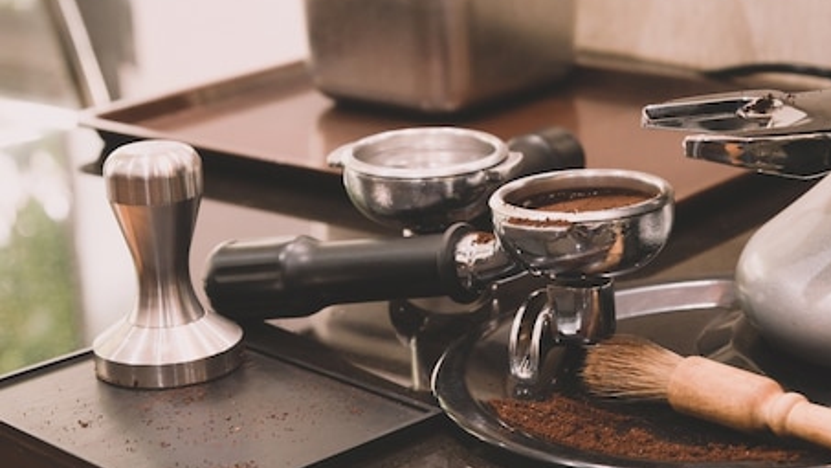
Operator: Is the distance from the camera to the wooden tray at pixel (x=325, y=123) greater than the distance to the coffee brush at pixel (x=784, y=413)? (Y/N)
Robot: Y
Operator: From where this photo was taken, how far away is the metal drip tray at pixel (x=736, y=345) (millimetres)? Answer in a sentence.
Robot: The metal drip tray at pixel (x=736, y=345) has a depth from the camera of 1068 mm.
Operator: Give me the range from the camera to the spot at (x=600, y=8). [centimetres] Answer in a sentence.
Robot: The camera is separated from the spot at (x=600, y=8) by 156.6 cm.
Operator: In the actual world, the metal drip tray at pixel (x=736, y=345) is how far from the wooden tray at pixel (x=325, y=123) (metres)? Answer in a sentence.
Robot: The distance of the metal drip tray at pixel (x=736, y=345) from the wooden tray at pixel (x=325, y=123) is about 0.411 m.
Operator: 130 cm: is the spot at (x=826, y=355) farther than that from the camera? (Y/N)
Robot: N
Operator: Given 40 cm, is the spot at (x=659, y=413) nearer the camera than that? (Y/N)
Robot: N
